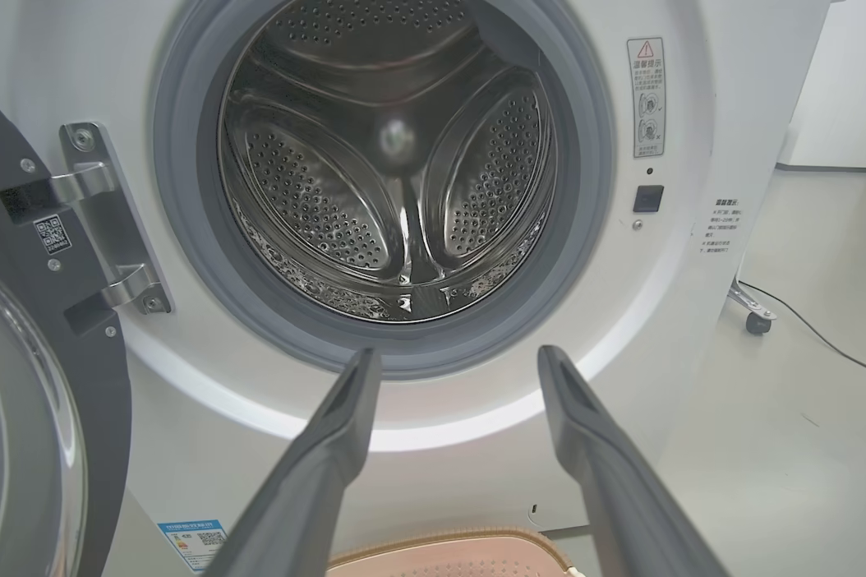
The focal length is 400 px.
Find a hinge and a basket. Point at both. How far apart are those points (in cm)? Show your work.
Hinge: pixel (88, 190), depth ≈ 23.8 cm
Basket: pixel (494, 560), depth ≈ 39.9 cm
Offset across the image ≈ 42.1 cm
Depth offset = 39.9 - 23.8 = 16.1 cm
Total distance = √(offset across the image² + depth offset²) = √(42.1² + 16.1²) = 45.1 cm
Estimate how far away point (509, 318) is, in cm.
36.0
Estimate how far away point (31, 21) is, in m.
0.197
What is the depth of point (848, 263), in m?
1.307
